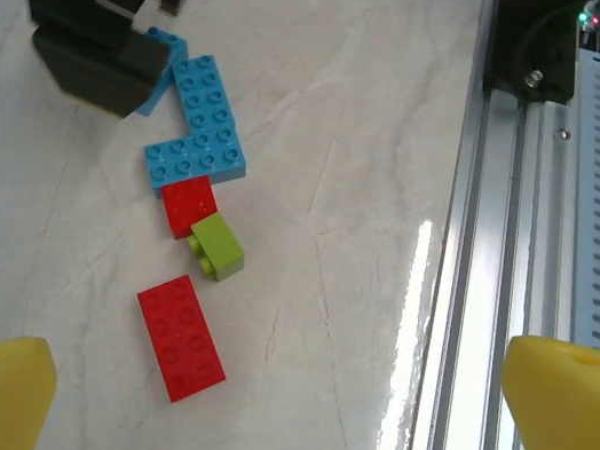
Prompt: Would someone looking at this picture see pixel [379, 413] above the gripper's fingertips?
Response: no

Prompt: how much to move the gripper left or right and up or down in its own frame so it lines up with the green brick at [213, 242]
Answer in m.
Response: left by 0.036 meters / down by 0.070 meters

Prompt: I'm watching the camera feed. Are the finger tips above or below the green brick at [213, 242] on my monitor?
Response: below

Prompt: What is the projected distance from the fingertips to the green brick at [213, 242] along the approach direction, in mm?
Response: about 156 millimeters

